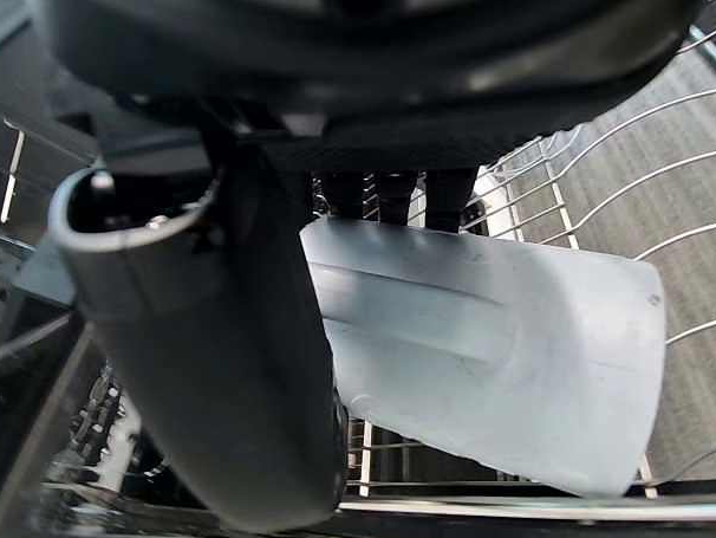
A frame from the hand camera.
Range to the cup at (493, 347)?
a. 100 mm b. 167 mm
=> a
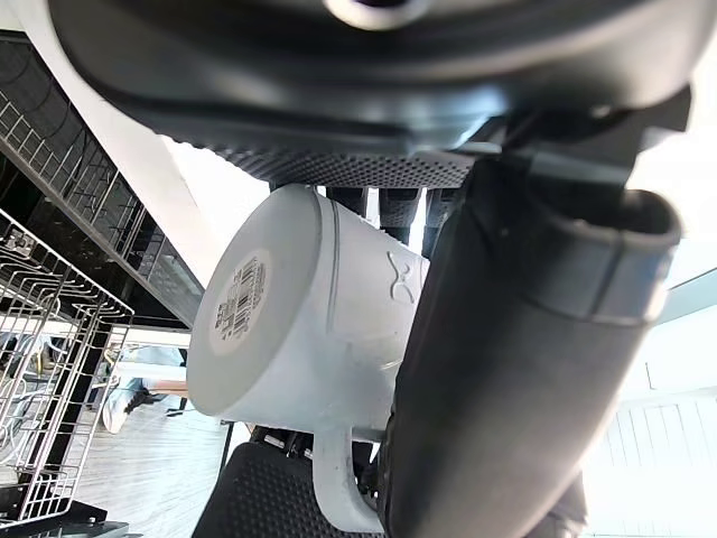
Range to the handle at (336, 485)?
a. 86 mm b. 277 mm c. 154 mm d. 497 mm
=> a
